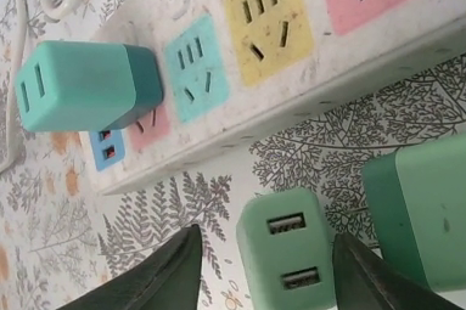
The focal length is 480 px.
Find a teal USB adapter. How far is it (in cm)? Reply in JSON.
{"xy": [82, 88], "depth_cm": 17.6}
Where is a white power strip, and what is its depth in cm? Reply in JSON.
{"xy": [453, 13], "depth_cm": 11.3}
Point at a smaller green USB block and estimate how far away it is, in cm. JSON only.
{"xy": [288, 254], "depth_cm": 15.4}
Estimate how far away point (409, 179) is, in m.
0.130
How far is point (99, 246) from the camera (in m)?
0.340
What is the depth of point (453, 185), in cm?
12.2
